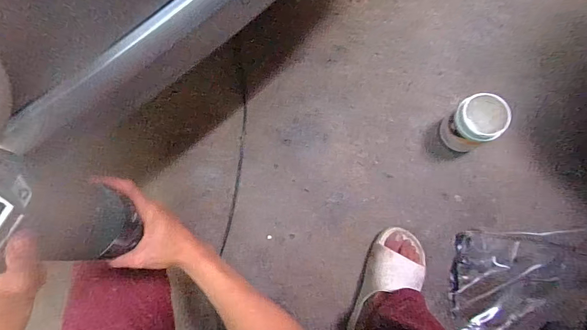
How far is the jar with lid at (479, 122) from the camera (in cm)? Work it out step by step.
Opposite edges: (439, 138), (508, 104)
True size ≈ 15.9 cm
Apparent size = sqrt((508 - 439)^2 + (138 - 104)^2) = 77 px
Focal length ≈ 340 px
Depth = focal length * true size / apparent size = 340 * 15.9 / 77 = 70.2 cm
